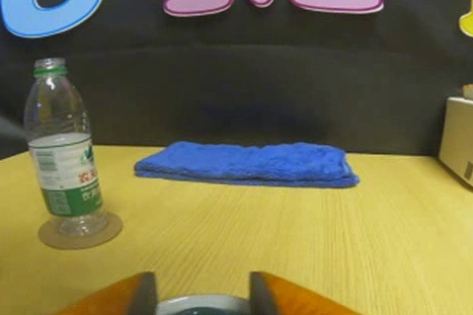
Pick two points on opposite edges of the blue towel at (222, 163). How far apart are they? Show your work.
Actual size: about 36.0 cm
Opposite edges: (138, 162), (349, 166)
Apparent size = sqrt((349 - 138)^2 + (166 - 162)^2) = 211 px
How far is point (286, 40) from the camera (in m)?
0.513
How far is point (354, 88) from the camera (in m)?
0.523
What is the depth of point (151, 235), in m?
0.332
